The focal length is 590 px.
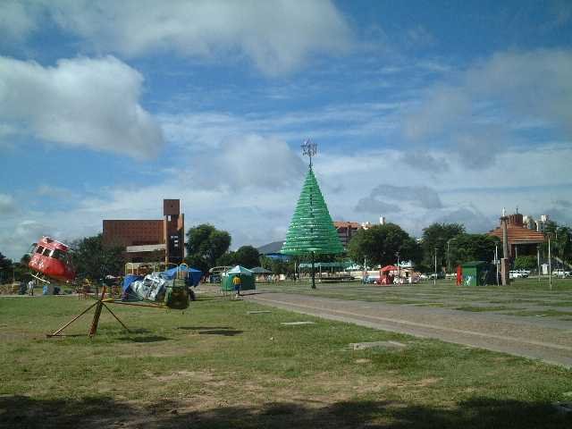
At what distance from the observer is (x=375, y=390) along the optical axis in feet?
28.9

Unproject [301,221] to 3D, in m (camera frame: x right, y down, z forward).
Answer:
(1.95, 0.84, 74.25)

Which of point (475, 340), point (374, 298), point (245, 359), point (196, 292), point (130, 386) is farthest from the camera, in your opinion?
point (196, 292)

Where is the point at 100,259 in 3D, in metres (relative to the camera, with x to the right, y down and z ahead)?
(-11.86, 2.89, 38.03)

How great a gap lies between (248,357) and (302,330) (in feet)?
18.4

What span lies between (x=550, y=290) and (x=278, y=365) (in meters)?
34.7

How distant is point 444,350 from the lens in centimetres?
1245

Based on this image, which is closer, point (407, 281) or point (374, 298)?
point (374, 298)

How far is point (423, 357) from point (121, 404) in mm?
6121

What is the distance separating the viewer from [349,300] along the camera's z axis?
114 feet

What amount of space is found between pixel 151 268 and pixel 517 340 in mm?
16963

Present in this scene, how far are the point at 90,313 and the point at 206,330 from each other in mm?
12171

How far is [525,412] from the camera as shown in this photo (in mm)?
7035

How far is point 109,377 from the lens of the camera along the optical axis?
34.4ft

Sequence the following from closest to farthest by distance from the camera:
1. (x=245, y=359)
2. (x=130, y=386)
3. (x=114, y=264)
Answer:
(x=130, y=386) < (x=245, y=359) < (x=114, y=264)

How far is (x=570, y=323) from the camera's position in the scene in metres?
17.7

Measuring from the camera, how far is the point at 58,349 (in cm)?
1461

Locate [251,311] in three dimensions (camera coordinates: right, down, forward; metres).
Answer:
(-1.59, 4.49, 27.53)

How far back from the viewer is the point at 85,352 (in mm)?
13898

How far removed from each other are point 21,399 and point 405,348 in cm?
784

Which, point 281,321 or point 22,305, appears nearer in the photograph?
point 281,321

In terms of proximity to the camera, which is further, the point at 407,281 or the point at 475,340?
the point at 407,281

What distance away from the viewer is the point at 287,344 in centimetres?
1452
